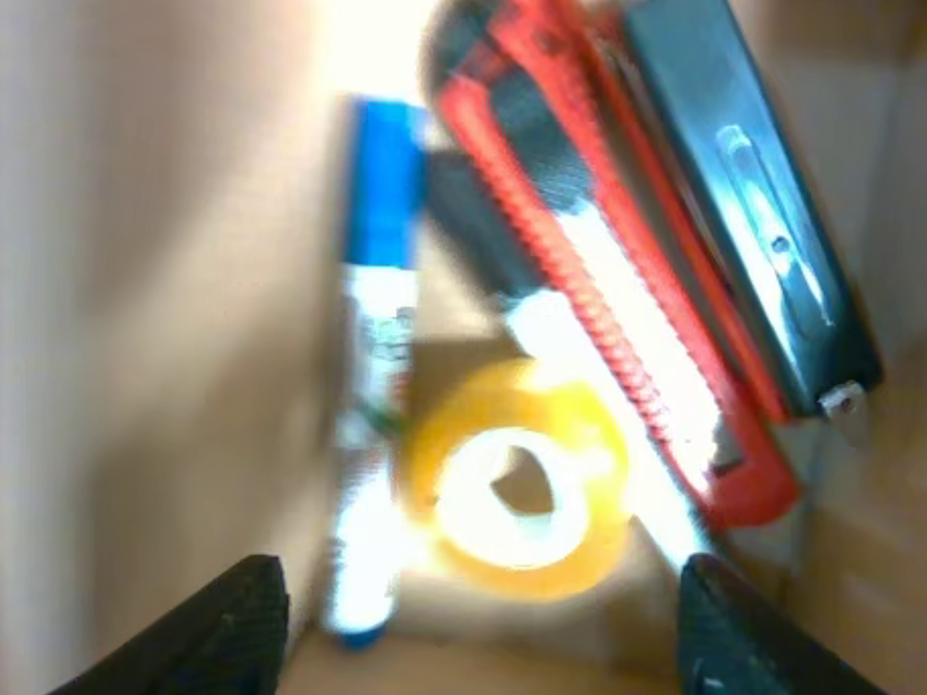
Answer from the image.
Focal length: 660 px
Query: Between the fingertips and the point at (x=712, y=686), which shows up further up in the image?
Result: the fingertips
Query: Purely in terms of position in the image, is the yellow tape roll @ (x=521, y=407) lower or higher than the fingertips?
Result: higher
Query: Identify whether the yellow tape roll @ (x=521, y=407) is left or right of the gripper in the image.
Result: right
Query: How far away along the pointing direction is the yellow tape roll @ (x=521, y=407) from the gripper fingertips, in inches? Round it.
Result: 3
